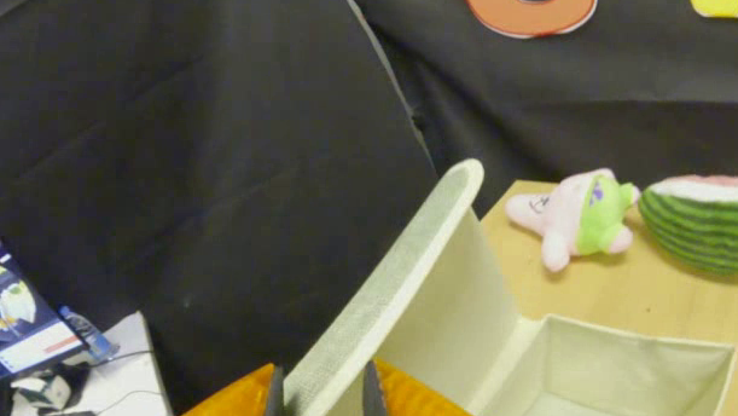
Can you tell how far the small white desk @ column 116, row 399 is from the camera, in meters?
Approx. 0.640 meters.
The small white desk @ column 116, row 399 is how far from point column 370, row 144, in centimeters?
Approx. 92.3 centimeters.
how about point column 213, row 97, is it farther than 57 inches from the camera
No.
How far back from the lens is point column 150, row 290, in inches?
Approx. 33.8 inches.
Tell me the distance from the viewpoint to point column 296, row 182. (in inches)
Approx. 34.9 inches.
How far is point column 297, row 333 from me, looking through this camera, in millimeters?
Approx. 1007 millimeters.
